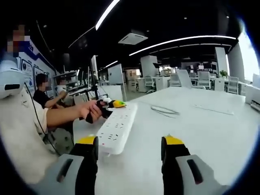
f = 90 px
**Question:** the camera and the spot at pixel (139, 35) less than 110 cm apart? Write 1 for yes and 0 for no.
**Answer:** 0

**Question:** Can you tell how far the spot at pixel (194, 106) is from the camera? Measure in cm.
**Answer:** 39.6 cm

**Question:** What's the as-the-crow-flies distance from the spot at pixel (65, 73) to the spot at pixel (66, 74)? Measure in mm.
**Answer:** 65 mm

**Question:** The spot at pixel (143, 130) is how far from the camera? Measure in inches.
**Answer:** 11.8 in

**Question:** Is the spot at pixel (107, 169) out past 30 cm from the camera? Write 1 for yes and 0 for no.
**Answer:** 0

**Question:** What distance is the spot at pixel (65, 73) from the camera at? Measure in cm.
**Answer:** 369.8 cm

